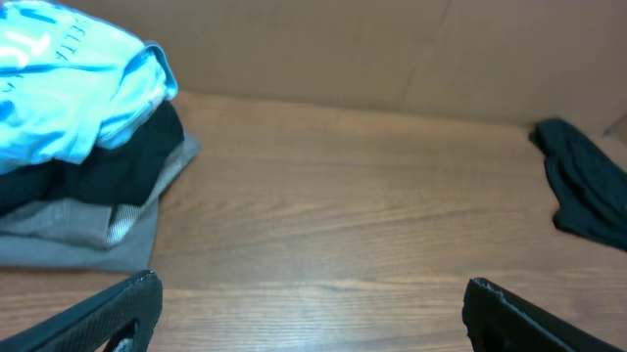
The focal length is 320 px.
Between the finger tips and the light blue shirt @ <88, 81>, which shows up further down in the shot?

the finger tips

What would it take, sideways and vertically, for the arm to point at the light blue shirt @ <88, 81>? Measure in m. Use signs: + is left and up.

[+0.241, +0.016]

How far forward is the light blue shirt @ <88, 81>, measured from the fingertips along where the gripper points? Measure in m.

0.274

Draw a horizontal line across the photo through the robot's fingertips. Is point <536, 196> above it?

yes

